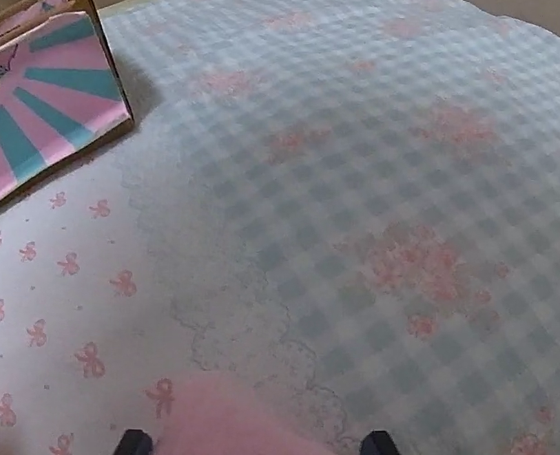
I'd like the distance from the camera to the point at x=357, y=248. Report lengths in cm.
16.7cm

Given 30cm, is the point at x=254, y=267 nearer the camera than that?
Yep

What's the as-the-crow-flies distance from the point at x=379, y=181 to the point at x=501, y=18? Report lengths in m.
0.303m

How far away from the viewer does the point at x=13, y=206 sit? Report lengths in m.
0.229m

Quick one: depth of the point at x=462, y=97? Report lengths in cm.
23.8cm

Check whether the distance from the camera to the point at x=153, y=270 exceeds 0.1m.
Yep

